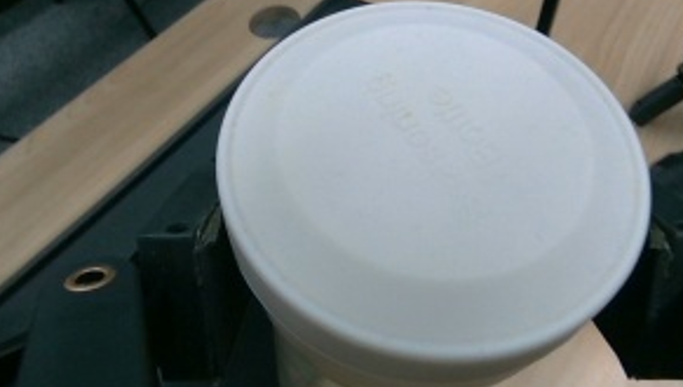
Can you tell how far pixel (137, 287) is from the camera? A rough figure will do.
7cm

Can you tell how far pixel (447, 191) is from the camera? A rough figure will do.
7cm

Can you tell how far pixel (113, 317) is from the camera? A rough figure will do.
7cm

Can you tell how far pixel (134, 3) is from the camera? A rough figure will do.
185cm

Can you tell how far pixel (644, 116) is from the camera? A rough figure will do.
37cm

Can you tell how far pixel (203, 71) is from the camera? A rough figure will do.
48cm

